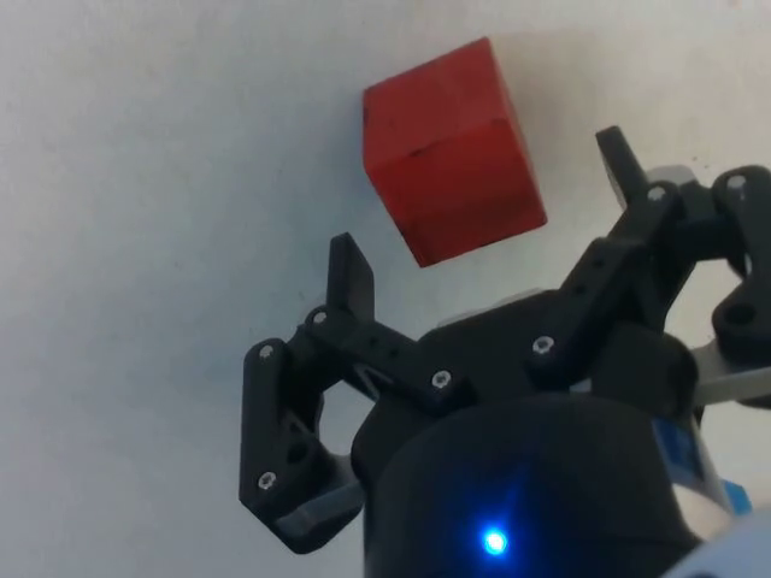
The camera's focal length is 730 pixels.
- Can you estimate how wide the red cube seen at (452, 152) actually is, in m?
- Maybe 0.048 m.
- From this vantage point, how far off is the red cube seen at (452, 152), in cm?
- About 22.2 cm.
